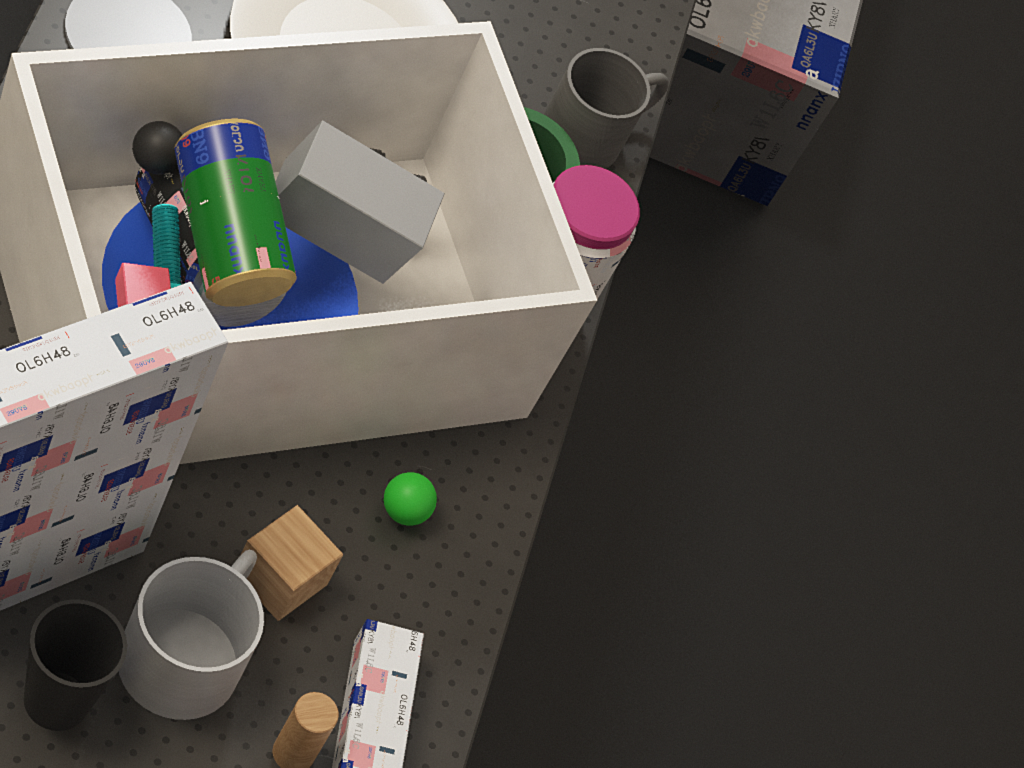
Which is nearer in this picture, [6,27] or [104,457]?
[104,457]

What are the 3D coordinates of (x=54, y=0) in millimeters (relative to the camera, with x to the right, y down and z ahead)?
(-373, -312, 2208)

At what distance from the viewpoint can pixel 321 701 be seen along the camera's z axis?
73.54 inches

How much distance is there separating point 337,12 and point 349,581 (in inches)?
21.26

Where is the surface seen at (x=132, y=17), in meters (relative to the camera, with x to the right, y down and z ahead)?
(-0.310, -0.300, 2.218)

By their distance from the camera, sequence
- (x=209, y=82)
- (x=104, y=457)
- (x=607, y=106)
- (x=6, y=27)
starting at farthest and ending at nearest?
(x=6, y=27) → (x=607, y=106) → (x=209, y=82) → (x=104, y=457)

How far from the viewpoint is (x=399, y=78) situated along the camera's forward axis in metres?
2.119

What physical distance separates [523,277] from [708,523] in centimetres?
87.9

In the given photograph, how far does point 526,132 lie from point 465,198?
0.123 meters

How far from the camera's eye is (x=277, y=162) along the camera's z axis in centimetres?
216.9

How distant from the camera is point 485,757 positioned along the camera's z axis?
2.676 meters

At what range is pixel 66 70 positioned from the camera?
1.973m

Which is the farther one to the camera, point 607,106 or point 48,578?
point 607,106

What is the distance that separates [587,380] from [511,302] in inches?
39.06

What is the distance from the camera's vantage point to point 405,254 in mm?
2014

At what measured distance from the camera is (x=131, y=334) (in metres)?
1.716

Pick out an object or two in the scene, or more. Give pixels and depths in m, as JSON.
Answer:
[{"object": "ball", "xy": [410, 498], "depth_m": 2.016}, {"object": "can", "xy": [235, 212], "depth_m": 1.915}]

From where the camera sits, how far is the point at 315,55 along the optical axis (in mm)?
2056
